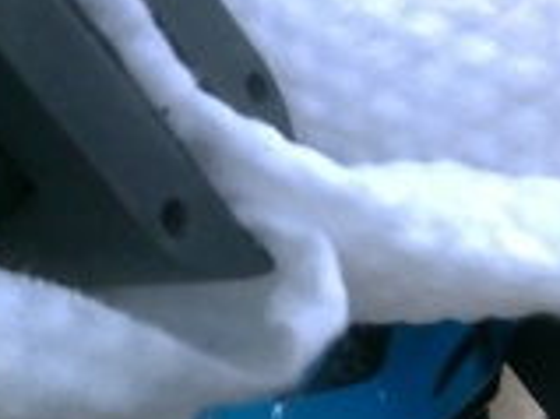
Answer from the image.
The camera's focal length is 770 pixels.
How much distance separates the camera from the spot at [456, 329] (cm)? Depth: 8.6 cm.
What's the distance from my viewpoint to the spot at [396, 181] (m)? Approximately 0.059 m.
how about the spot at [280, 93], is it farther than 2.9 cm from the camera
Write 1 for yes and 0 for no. 1
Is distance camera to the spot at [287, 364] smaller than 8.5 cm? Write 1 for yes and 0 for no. 1
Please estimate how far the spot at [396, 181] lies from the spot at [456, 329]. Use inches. I'd say 1.3 in.
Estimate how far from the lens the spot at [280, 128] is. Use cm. Maybe 6.3 cm.
